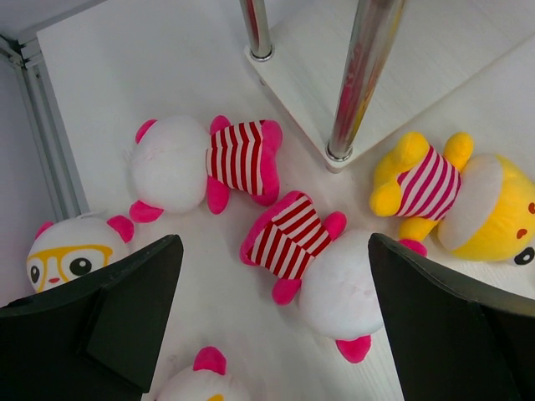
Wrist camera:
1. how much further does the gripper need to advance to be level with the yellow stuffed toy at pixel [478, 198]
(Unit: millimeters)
141 mm
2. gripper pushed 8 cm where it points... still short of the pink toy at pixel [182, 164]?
yes
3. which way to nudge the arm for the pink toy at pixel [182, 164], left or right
left
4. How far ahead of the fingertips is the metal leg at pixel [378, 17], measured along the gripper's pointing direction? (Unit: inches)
3.5 in
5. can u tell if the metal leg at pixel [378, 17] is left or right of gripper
right
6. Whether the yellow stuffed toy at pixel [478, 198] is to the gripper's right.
yes
